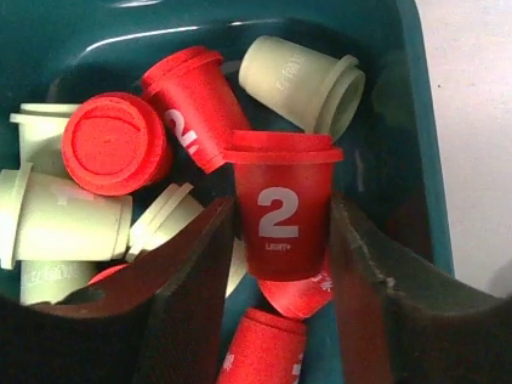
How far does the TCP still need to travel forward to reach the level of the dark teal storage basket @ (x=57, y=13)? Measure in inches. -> 3.2 in
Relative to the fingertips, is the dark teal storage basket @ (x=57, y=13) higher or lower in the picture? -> Higher
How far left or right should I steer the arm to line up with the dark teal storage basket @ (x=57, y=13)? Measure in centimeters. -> Left by 8.3 cm
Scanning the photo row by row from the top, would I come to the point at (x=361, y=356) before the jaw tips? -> No
